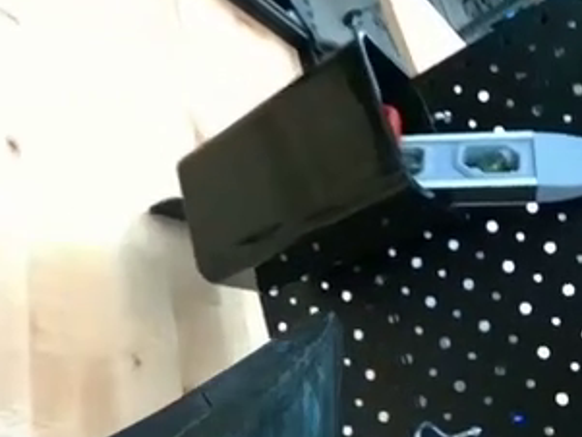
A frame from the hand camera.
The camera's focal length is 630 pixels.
From the camera's point of view, which is nearer: pixel (29, 360) or pixel (93, 80)?

pixel (29, 360)

Depth to pixel (12, 62), please.

401 mm

Looking at this photo, is pixel (273, 16) or pixel (399, 196) farther from where the picture was taken?

pixel (273, 16)

Depth reading at pixel (51, 250)?

359 mm

Distance, pixel (12, 62) to pixel (273, 16)?

337 mm

distance from pixel (10, 118) to pixel (399, 196)?

224 mm

How far into the scene is pixel (10, 118), counting from the camera?

379 mm

